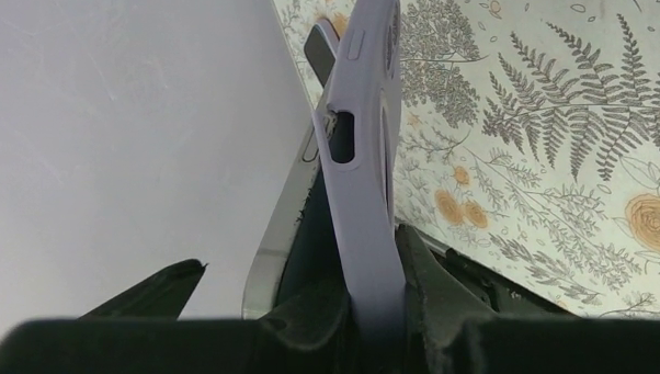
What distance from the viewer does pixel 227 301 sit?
788 mm

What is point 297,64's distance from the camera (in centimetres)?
61.7

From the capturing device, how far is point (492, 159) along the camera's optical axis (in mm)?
352

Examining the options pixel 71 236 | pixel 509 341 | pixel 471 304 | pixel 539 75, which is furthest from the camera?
pixel 71 236

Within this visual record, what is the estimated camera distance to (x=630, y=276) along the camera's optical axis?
11.12 inches

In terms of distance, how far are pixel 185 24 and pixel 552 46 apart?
0.525m

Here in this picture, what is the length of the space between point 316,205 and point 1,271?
66.5 centimetres

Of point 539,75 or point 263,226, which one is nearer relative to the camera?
point 539,75

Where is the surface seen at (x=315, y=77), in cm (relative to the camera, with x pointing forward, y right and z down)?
(58.5, -1.6, -13.4)

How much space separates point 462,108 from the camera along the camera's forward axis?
354 millimetres

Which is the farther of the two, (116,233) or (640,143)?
(116,233)

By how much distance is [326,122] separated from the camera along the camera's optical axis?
0.392ft

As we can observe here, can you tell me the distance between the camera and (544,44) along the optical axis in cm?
25.8

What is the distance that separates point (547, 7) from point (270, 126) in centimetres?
53.8

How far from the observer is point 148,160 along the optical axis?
0.677 m

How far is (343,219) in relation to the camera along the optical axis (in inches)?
3.95

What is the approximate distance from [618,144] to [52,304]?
701mm

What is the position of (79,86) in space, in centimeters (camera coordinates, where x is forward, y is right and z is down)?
(61.9, -30.5, -12.5)

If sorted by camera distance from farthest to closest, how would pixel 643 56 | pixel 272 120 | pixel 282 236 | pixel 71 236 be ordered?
pixel 272 120 → pixel 71 236 → pixel 643 56 → pixel 282 236

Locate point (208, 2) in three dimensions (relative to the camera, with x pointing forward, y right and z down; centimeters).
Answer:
(65.5, -16.1, -24.8)

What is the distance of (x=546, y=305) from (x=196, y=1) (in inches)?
22.25

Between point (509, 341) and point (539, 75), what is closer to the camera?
point (509, 341)

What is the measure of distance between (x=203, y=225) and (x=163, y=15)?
29.7 cm
